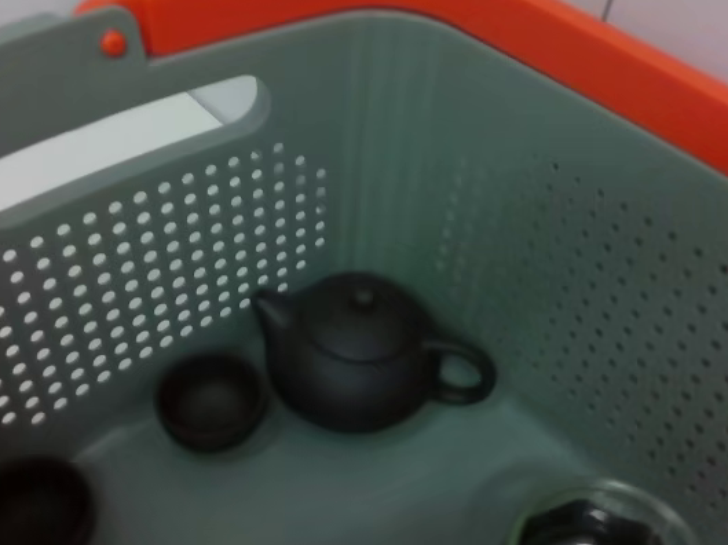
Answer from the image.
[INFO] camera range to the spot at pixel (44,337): 32 centimetres
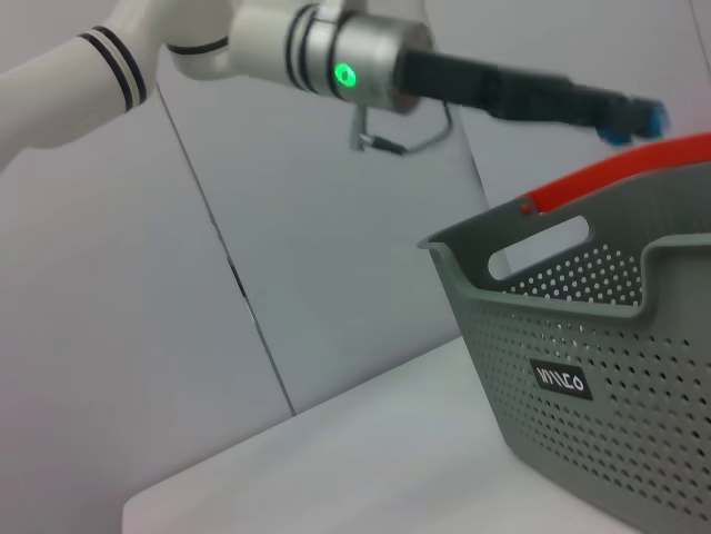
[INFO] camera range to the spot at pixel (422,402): 76 centimetres
